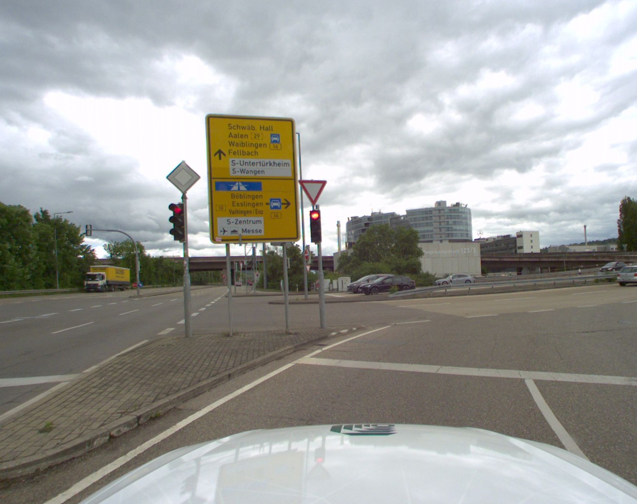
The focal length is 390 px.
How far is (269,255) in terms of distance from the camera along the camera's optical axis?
6521cm

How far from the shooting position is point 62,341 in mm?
10885

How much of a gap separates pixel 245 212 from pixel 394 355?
5477 mm

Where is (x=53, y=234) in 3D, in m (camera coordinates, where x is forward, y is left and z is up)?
(57.82, 35.54, 2.17)

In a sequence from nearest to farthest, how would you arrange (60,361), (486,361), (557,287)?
(486,361)
(60,361)
(557,287)

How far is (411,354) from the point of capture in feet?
23.4

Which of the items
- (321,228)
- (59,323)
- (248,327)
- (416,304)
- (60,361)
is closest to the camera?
(60,361)

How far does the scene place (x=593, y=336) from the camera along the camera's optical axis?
850 cm

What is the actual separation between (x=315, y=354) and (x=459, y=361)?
8.75 feet

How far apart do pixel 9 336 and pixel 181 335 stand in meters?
5.22

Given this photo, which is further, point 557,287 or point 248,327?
point 557,287

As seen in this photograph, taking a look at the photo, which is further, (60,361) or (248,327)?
(248,327)

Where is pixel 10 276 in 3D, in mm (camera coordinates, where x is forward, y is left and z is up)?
(46561, 33115, -2721)

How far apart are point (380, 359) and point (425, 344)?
1.85m

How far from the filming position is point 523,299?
20.3 m

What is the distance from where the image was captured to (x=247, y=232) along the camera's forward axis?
411 inches

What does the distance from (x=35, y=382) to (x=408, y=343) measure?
21.7 feet

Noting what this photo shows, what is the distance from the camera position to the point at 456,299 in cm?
2195

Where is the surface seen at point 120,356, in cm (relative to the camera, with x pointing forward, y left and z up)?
(734, 348, -186)

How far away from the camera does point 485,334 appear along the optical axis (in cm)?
941

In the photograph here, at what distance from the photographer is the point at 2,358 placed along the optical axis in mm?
8456

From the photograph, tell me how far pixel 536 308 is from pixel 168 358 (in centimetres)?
1439

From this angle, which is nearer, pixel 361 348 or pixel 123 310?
pixel 361 348
